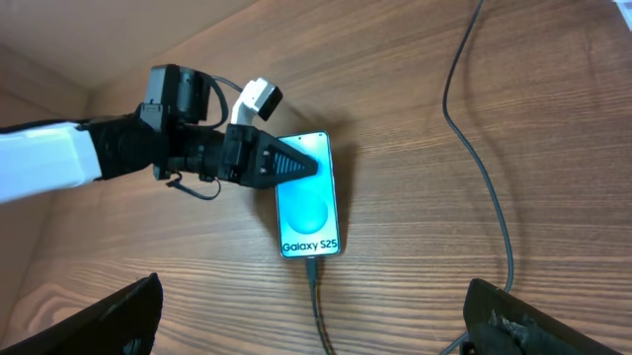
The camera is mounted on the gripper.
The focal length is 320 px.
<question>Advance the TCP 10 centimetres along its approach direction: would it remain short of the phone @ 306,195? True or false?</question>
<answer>True</answer>
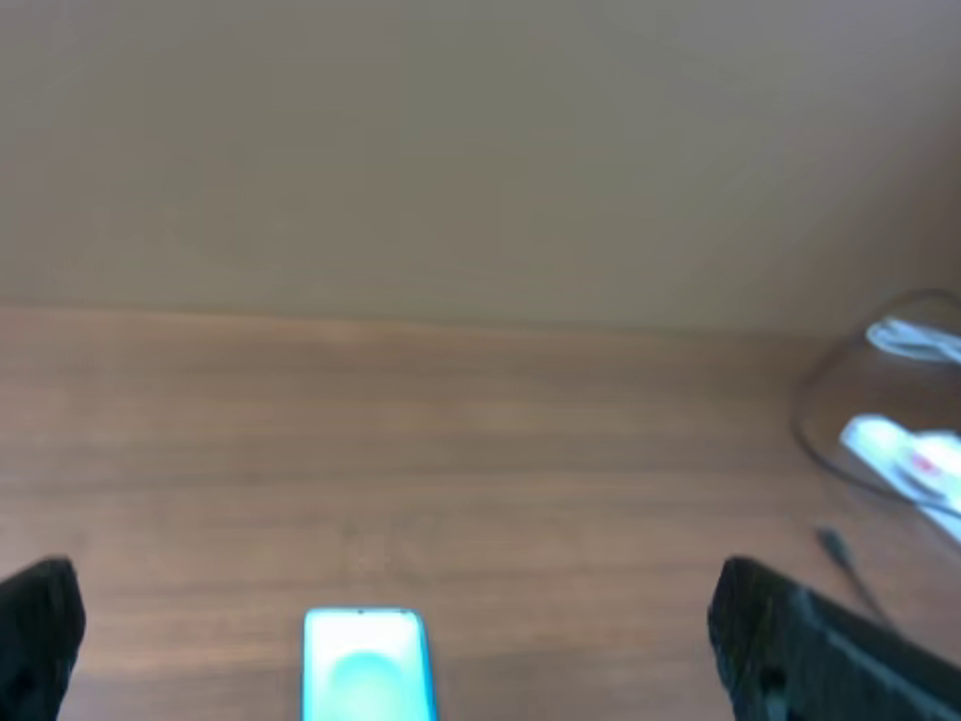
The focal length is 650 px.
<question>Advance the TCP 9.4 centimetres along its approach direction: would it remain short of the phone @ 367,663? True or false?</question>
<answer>True</answer>
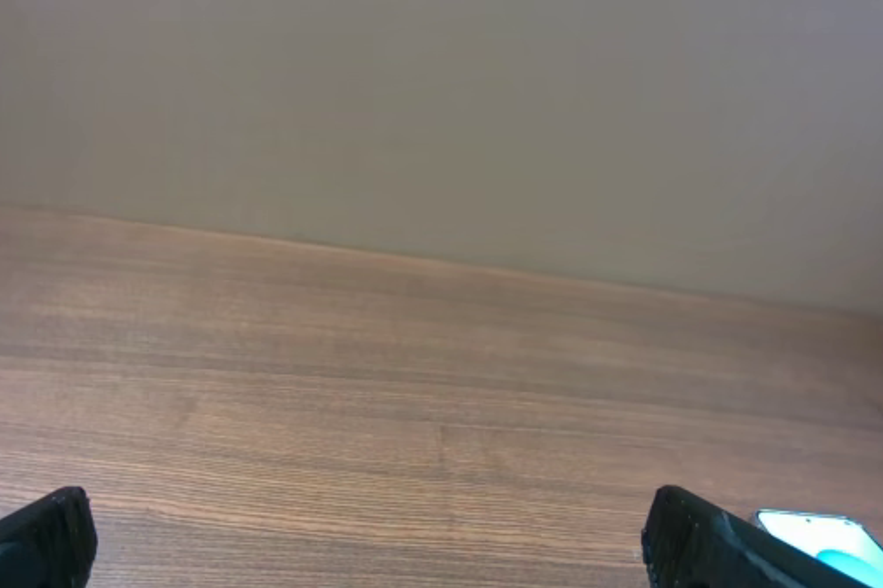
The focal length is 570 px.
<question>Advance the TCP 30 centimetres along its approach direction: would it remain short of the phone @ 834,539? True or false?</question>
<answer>False</answer>
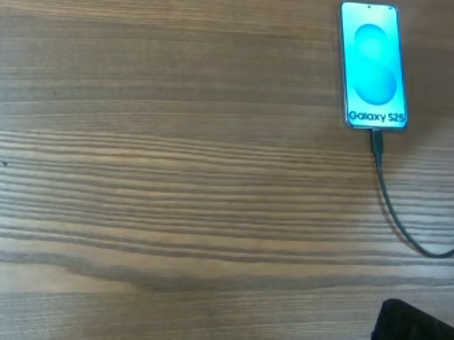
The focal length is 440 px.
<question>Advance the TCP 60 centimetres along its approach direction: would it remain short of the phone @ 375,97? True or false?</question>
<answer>False</answer>
